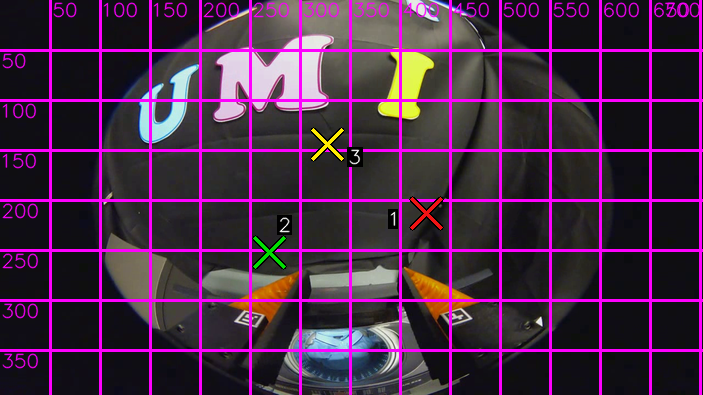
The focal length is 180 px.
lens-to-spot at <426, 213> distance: 86.1 cm
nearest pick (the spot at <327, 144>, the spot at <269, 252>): The spot at <327, 144>
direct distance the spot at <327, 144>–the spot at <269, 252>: 68.8 cm
